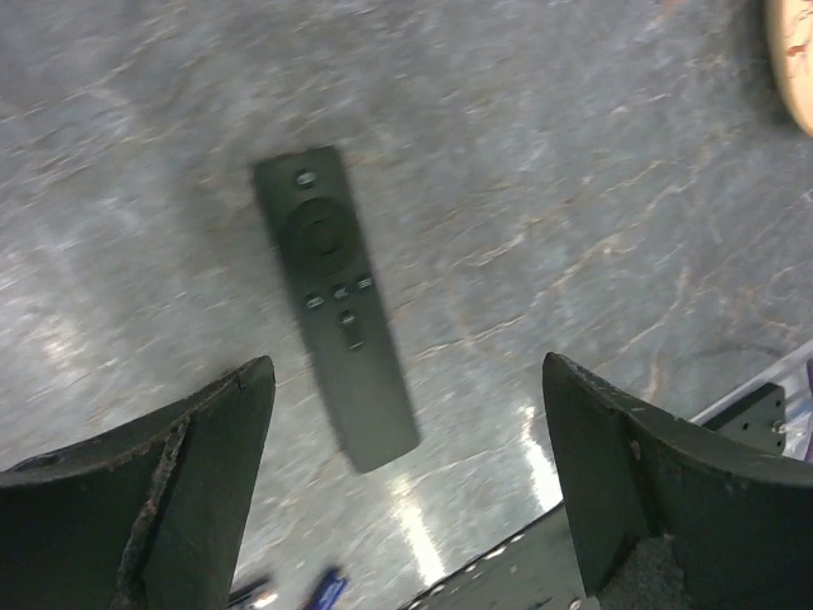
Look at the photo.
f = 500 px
Is the remote at <302, 189> right of the gripper or left of it? The remote at <302, 189>? left.
What's the remaining forward stroke to the remote at <302, 189> in meters? Roughly 0.084 meters.
